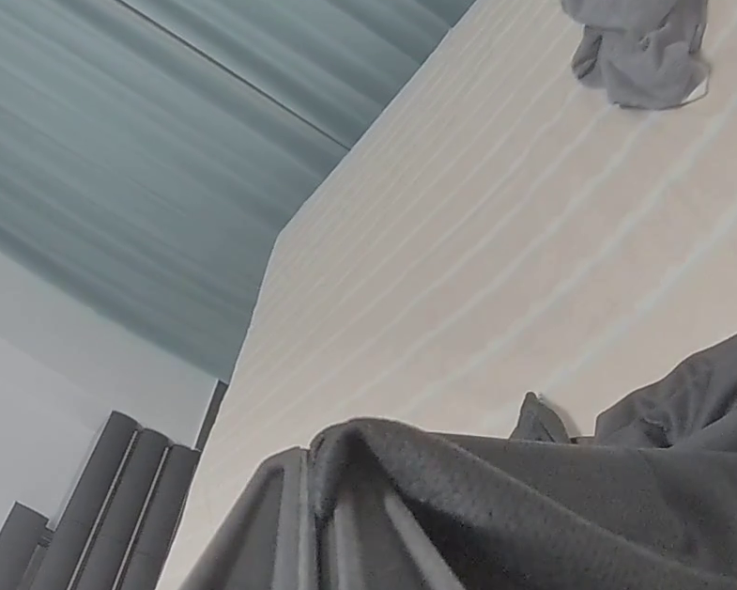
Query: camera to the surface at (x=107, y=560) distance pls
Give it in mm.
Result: 1901
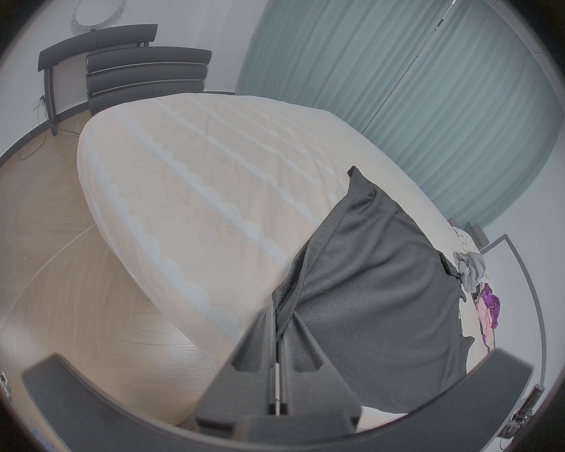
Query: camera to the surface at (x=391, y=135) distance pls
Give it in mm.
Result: 1168
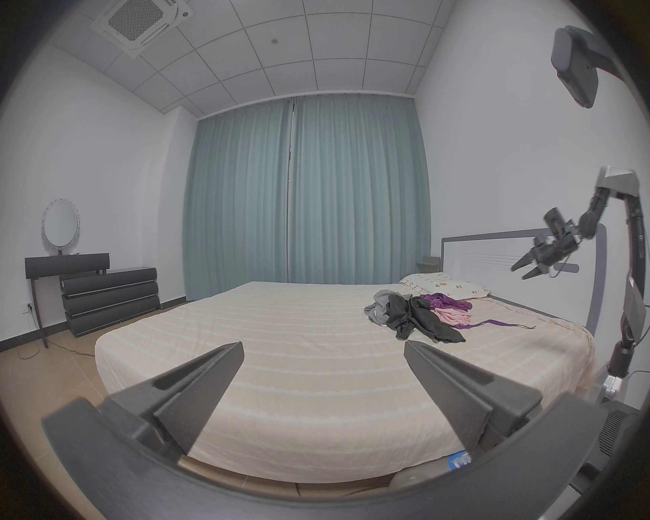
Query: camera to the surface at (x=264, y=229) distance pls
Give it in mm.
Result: 2011
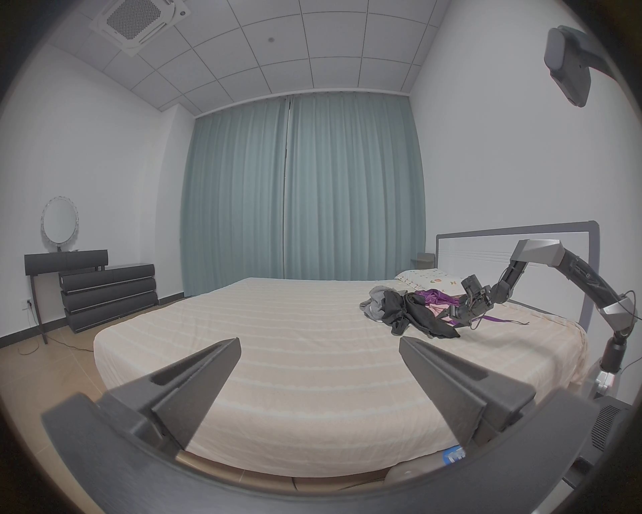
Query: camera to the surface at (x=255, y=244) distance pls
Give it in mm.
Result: 2029
